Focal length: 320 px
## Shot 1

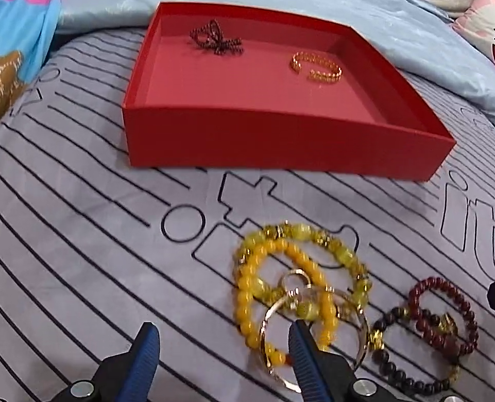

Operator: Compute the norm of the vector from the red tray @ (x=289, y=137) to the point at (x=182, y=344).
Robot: 0.135 meters
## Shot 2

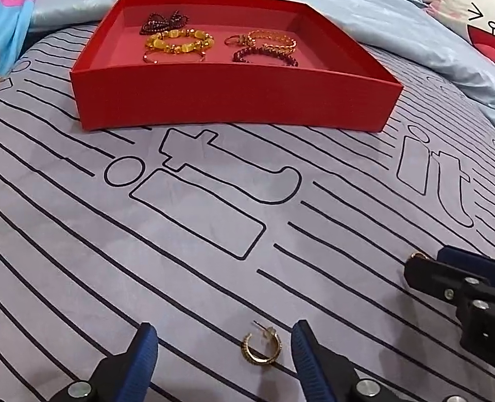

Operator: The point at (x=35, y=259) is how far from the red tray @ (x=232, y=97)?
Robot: 0.158 meters
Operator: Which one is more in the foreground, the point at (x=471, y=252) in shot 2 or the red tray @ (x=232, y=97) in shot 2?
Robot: The point at (x=471, y=252) in shot 2
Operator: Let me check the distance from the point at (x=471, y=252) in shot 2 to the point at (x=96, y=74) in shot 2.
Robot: 0.254 meters
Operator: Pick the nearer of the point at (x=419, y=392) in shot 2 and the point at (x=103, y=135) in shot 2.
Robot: The point at (x=419, y=392) in shot 2
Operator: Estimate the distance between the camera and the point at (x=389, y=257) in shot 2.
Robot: 0.175 meters
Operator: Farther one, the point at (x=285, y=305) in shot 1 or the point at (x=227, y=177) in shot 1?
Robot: The point at (x=227, y=177) in shot 1
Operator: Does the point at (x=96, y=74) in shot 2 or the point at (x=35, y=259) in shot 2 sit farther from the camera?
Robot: The point at (x=96, y=74) in shot 2
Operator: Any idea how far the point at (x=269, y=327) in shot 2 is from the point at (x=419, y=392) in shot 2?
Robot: 0.090 meters
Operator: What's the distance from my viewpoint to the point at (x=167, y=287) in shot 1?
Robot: 0.154 meters
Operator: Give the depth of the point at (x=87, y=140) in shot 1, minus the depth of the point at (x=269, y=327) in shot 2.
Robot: 0.072 meters
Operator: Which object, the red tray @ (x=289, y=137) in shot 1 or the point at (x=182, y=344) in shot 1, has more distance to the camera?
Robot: The red tray @ (x=289, y=137) in shot 1
